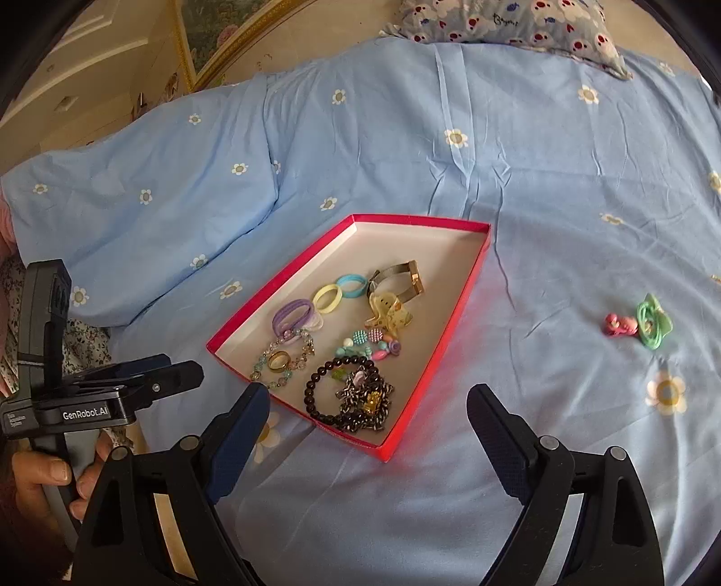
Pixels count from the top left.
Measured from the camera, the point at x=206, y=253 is 604 millimeters away.
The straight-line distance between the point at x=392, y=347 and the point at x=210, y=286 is 430 millimeters.
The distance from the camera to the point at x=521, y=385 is 168 millimeters.
